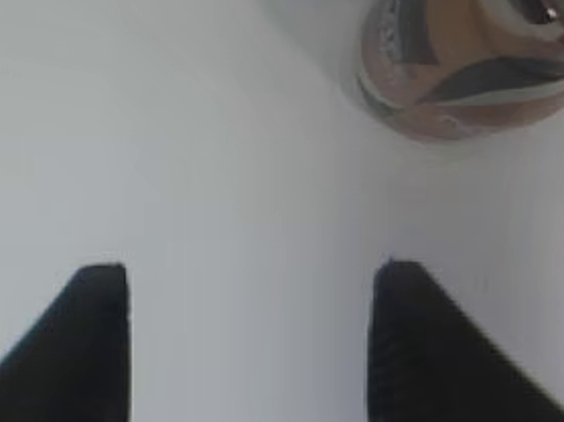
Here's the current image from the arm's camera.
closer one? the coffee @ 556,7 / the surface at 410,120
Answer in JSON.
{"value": "coffee @ 556,7"}
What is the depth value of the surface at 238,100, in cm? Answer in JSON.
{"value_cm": 34.8}
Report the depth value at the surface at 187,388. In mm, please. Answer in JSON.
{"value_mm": 344}
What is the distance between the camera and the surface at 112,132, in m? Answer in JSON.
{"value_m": 0.342}
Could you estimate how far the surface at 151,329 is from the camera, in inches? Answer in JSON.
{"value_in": 13.5}
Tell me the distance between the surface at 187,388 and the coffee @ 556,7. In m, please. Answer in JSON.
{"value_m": 0.189}
